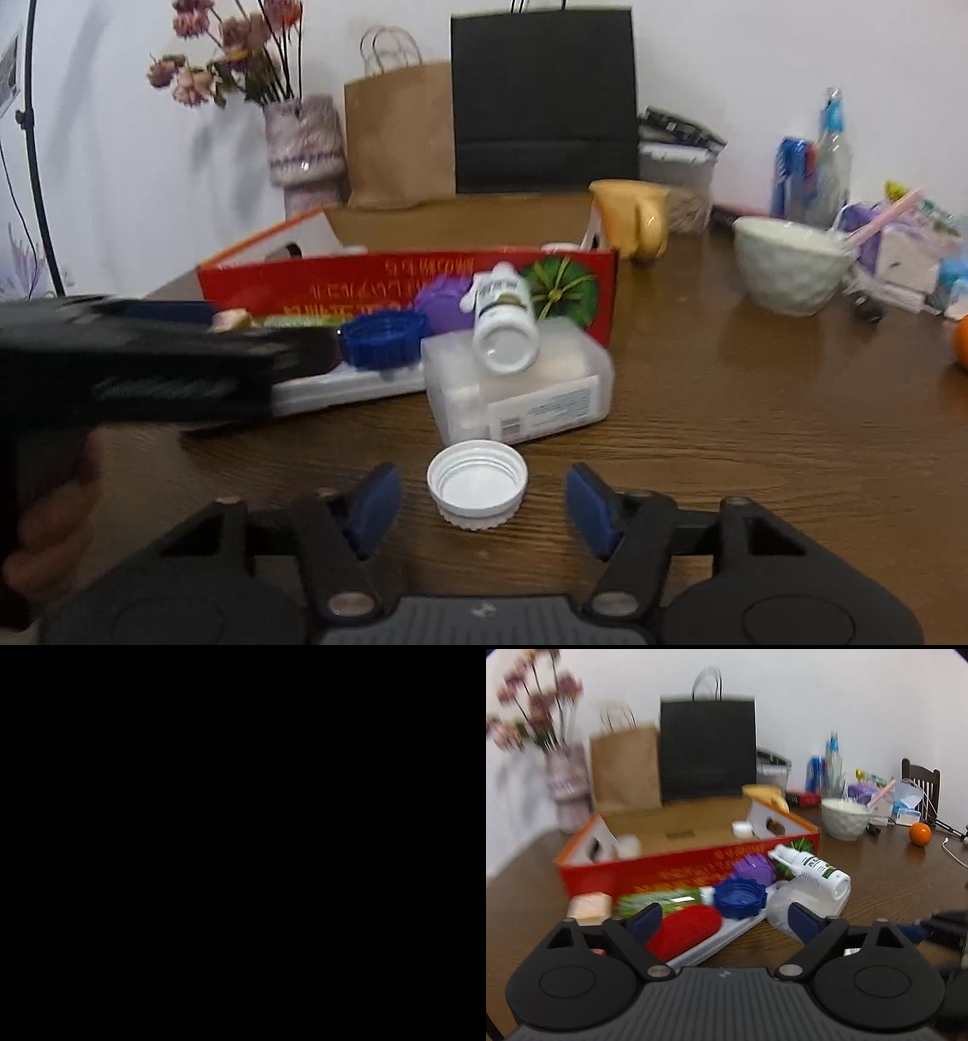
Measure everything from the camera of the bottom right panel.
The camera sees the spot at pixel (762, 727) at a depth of 0.647 m.
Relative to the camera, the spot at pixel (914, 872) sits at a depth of 0.306 m.
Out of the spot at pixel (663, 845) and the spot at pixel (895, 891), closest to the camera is the spot at pixel (895, 891).
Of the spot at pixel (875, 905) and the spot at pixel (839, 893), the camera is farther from the spot at pixel (875, 905).
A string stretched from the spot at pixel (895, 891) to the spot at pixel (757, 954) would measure 0.238 m.
